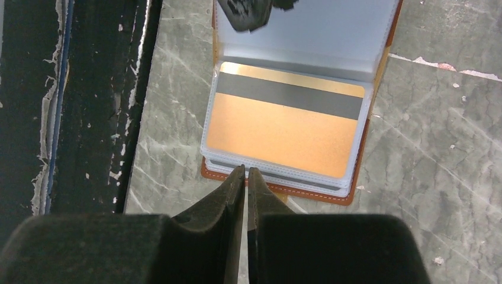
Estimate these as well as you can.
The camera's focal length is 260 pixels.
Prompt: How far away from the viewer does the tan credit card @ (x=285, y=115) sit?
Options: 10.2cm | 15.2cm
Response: 15.2cm

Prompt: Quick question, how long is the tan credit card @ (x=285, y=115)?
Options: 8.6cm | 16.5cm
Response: 8.6cm

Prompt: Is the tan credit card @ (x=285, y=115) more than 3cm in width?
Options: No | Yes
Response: Yes

